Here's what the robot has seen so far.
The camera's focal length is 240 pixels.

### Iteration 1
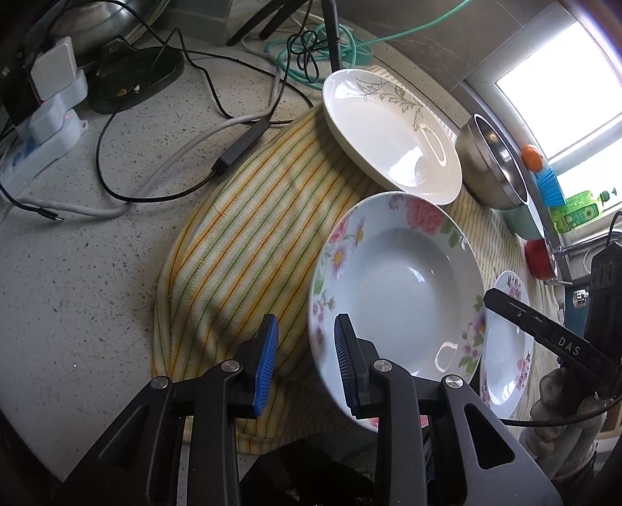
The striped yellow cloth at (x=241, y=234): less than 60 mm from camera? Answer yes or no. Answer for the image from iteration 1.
No.
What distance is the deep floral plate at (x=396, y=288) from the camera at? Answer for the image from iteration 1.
About 172 mm.

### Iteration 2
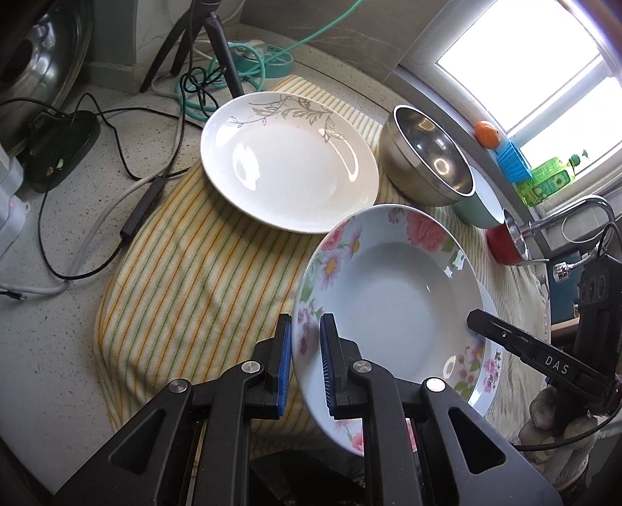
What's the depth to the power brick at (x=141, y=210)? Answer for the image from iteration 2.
About 174 mm.

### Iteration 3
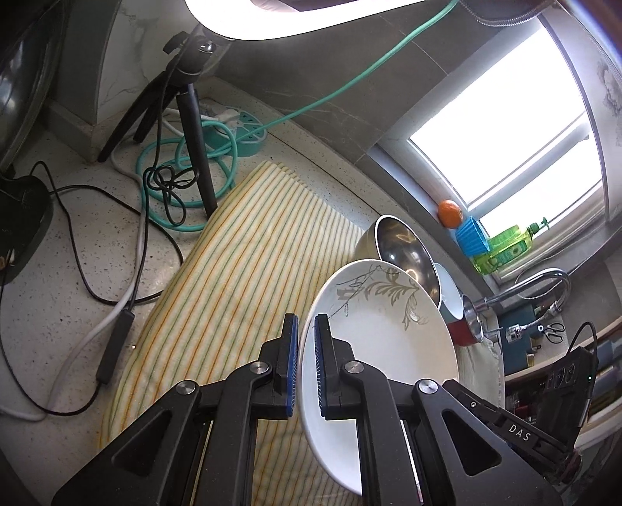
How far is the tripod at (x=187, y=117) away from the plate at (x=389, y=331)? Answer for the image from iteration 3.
About 261 mm.
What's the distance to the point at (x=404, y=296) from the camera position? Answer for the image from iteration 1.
About 173 mm.

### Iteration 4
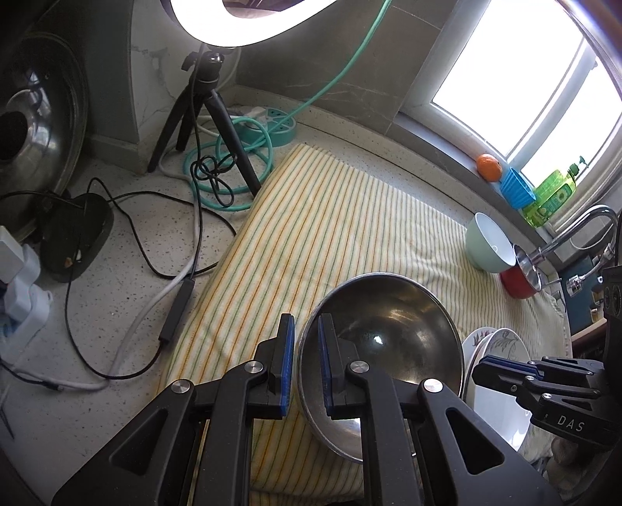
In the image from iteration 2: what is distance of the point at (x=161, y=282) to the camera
About 157 mm.
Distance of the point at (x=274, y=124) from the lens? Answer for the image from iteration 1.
About 213 mm.

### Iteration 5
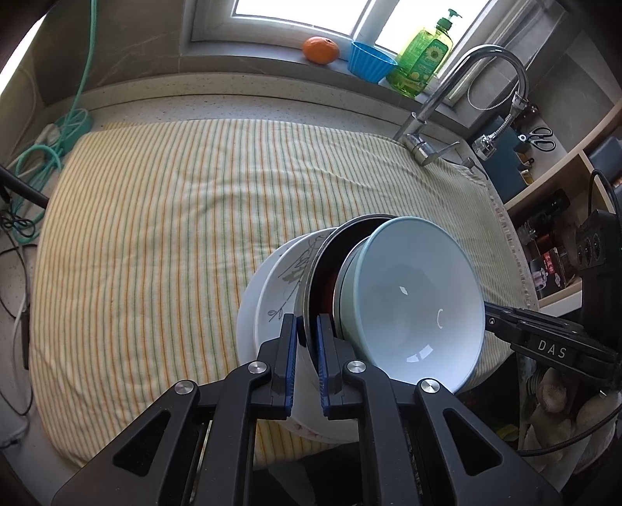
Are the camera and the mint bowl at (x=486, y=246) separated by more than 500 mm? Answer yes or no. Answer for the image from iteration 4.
No.
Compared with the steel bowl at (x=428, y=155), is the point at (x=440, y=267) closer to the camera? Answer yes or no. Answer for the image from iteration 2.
Yes.
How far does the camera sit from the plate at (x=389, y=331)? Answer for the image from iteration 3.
About 195 mm.
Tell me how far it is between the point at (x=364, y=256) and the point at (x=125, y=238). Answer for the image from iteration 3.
About 264 mm.
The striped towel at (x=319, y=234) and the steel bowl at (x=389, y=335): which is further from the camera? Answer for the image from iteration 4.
The striped towel.
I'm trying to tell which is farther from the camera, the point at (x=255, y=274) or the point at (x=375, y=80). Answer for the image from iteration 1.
The point at (x=375, y=80).
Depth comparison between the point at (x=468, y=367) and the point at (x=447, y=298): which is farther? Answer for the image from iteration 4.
The point at (x=447, y=298).
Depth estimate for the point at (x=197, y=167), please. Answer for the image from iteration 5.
About 245 mm.
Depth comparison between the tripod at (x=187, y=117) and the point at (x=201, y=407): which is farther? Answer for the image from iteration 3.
The tripod at (x=187, y=117).
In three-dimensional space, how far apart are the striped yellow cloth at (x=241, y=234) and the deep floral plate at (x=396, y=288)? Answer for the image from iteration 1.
About 119 mm.
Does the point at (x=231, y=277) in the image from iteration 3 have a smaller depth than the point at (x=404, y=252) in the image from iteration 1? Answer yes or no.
No.
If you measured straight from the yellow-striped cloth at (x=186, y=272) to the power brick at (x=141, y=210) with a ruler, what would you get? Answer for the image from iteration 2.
About 79 mm.
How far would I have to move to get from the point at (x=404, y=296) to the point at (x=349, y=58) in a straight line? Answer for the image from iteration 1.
About 390 mm.
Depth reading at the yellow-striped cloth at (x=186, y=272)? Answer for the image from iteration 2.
About 165 mm.
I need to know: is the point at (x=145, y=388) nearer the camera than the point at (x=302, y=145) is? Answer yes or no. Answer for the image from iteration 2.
Yes.
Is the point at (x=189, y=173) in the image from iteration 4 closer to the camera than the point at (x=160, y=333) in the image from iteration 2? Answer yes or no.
No.
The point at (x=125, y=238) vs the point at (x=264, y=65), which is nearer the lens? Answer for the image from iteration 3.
The point at (x=125, y=238).
